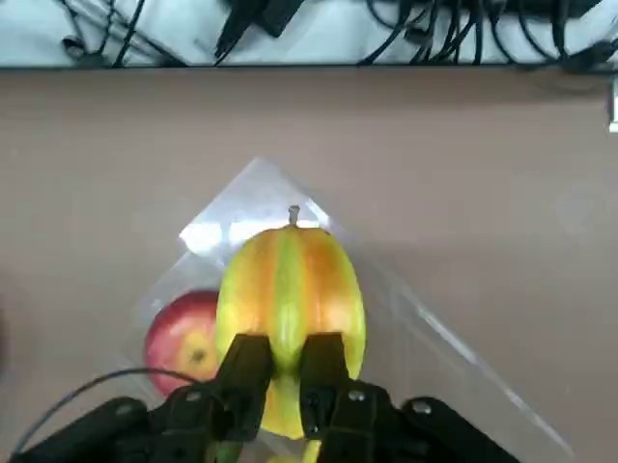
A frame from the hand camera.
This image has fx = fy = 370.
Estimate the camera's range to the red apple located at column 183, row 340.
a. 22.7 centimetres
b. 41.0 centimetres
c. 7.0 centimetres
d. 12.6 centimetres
a

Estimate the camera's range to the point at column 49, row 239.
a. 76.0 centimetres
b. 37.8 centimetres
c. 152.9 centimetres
b

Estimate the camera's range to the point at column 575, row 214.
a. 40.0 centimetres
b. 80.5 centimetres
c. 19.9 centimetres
a

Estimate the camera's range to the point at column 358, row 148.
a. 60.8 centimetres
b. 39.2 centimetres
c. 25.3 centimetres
b

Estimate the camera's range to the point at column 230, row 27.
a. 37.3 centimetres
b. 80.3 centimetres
a

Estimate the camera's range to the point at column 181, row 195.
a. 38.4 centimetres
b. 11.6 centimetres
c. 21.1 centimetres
a

